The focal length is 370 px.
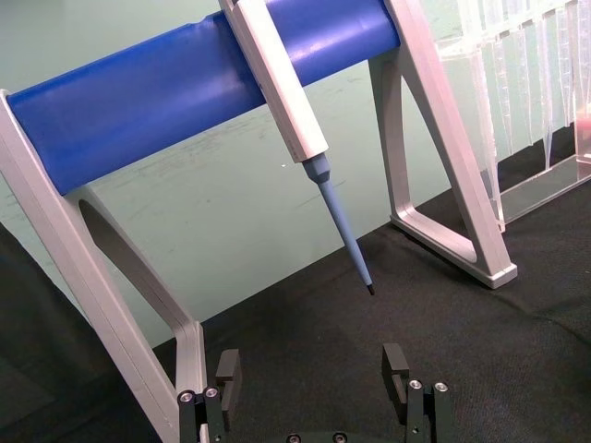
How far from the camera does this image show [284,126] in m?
0.230

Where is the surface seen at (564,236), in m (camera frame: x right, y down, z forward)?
(0.238, 0.018, 0.320)

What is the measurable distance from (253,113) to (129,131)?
0.441 m

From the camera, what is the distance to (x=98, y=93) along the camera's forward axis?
23.3cm

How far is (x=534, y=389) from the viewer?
219 millimetres

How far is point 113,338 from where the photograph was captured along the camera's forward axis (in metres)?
0.241

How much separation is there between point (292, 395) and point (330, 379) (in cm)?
3.3

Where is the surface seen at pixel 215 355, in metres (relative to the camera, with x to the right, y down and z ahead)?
(-0.082, 0.141, 0.365)

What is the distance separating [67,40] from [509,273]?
65.0 cm

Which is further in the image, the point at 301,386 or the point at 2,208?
the point at 2,208

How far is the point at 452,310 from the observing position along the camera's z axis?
0.299 metres

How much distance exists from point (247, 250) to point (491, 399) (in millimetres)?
554

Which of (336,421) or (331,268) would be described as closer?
(336,421)

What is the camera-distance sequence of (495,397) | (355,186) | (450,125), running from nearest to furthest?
(495,397)
(450,125)
(355,186)

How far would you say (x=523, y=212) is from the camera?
0.367 m

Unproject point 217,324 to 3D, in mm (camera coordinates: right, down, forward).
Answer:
(-90, 123, 412)

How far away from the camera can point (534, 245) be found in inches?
12.83

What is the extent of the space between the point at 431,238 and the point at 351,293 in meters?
0.099

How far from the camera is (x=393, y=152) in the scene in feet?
1.235

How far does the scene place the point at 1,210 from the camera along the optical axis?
1.858ft

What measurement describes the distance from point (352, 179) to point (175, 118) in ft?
1.819

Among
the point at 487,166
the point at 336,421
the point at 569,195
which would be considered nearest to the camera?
the point at 336,421

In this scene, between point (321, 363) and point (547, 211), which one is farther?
point (547, 211)
